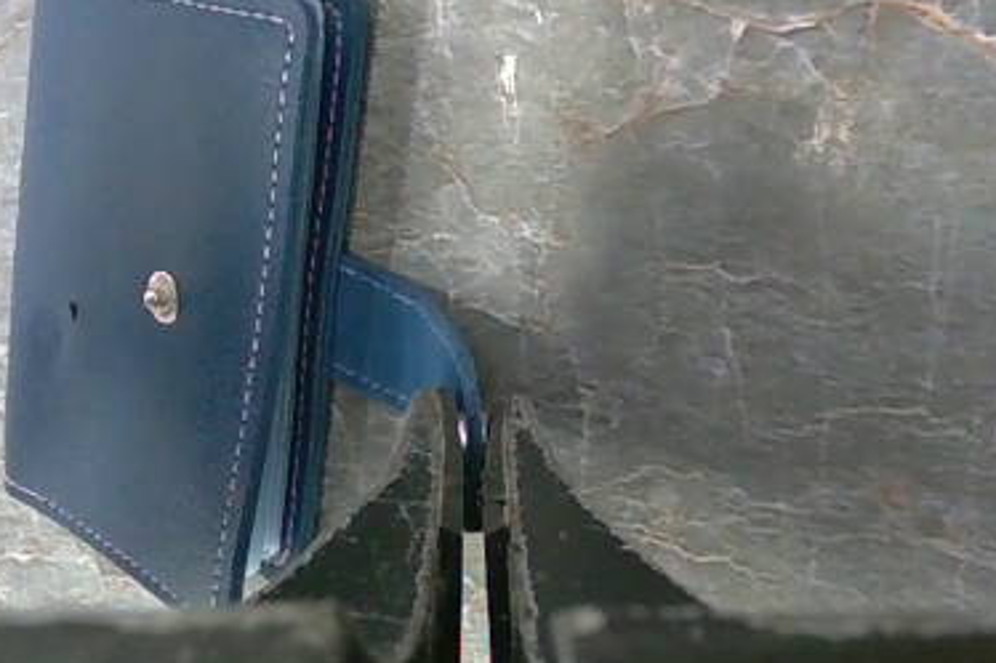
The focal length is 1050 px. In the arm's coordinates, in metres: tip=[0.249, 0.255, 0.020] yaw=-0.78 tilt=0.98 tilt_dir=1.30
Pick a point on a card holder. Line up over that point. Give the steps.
Card holder: pixel (190, 294)
Spot straight below the gripper: (514, 409)
Error right in the image ≈ -0.053 m
Error up in the image ≈ 0.017 m
Image right, in the arm's axes = (cos(yaw), sin(yaw)) = (cos(-0.78), sin(-0.78)) = (0.711, -0.703)
Image up, in the arm's axes = (-sin(yaw), cos(yaw)) = (0.703, 0.711)
Move = error right × image right + error up × image up = -0.053 × (0.711, -0.703) + 0.017 × (0.703, 0.711) = (-0.026, 0.049) m
Goal = tip + move = (0.249, 0.255) + (-0.026, 0.049) = (0.223, 0.304) m
Length of the move = √((-0.026)² + 0.049²) = 0.055 m
Lined up before moving (within 0.02 m)? 0.055 ≥ 0.02, so no
